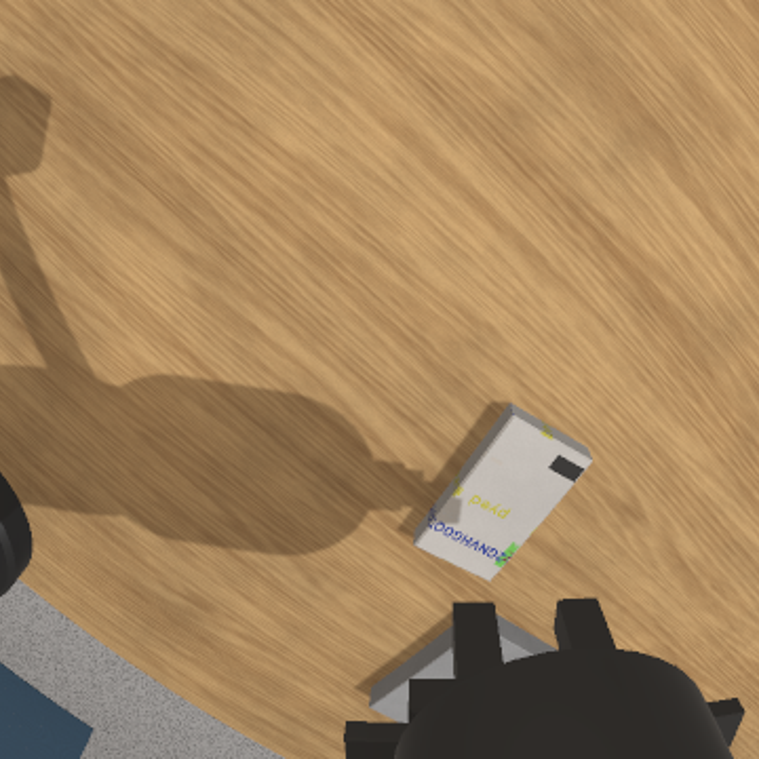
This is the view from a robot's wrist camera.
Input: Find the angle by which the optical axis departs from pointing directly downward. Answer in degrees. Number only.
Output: 24
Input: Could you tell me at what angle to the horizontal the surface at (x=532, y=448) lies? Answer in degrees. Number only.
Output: 0
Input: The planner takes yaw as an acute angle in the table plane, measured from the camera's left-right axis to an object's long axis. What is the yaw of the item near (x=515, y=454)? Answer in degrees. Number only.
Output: 61
